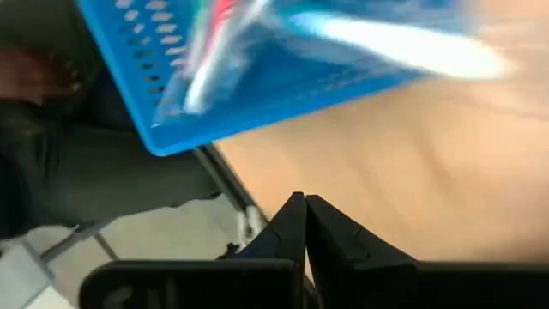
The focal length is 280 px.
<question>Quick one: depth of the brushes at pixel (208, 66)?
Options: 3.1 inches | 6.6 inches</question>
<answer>6.6 inches</answer>
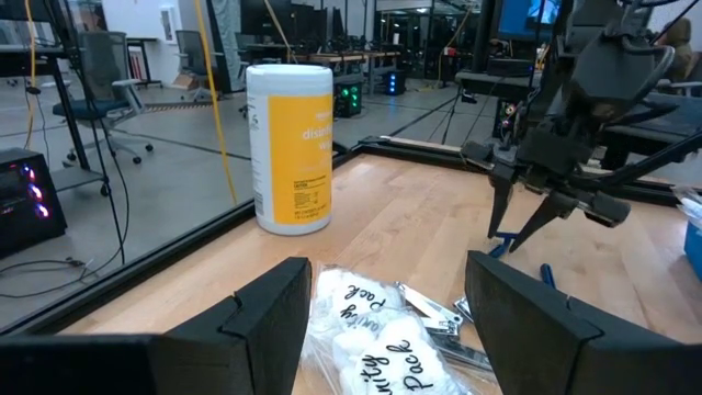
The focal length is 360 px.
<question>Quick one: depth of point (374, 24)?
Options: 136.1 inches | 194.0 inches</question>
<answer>194.0 inches</answer>
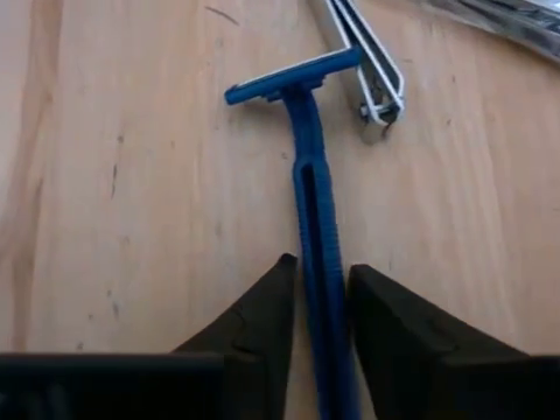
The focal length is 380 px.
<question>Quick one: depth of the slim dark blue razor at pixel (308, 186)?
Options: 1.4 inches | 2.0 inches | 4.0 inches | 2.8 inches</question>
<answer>4.0 inches</answer>
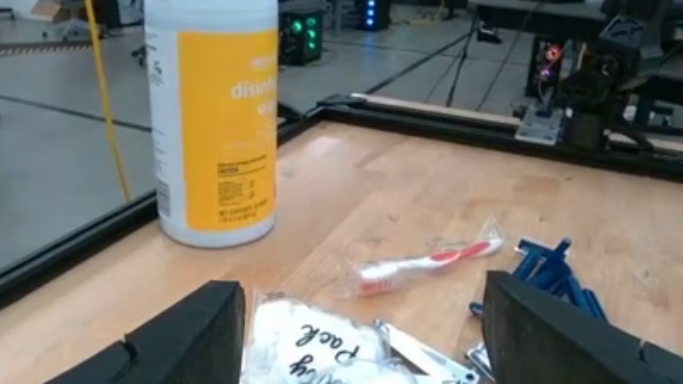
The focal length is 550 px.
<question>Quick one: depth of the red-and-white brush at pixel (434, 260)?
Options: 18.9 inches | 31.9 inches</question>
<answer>18.9 inches</answer>
